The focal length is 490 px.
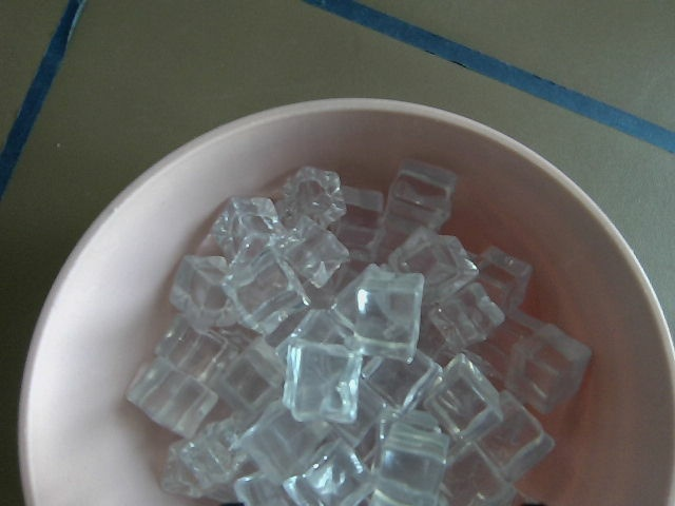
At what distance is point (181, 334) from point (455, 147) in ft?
0.423

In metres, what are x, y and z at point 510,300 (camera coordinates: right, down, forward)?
(0.069, 0.020, 0.195)

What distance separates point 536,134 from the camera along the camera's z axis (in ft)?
0.819

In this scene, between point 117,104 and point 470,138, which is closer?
point 470,138

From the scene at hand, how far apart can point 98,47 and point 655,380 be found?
0.282m

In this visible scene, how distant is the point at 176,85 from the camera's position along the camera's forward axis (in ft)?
0.812

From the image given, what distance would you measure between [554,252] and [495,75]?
0.381 ft

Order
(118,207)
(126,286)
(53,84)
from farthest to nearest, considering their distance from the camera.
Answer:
(53,84) → (126,286) → (118,207)

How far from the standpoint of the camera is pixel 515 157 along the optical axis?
0.499 ft

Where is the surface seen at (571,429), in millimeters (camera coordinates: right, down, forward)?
(90, 69, 188)

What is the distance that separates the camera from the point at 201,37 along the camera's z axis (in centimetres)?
24.8

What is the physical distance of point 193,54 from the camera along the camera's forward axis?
24.8 cm

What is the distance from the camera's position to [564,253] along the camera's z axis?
0.566 ft

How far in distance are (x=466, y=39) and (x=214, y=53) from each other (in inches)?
5.08

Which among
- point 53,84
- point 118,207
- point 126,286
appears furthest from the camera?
point 53,84

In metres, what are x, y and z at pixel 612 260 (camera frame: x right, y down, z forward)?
(0.087, 0.003, 0.154)

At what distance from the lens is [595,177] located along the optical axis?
0.818ft

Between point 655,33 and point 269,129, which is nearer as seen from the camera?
point 269,129

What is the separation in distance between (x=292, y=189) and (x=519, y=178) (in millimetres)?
84

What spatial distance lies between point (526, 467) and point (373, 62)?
0.645ft

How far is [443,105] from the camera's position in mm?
249

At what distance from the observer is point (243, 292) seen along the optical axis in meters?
0.191

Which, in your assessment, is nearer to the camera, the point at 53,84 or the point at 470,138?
the point at 470,138
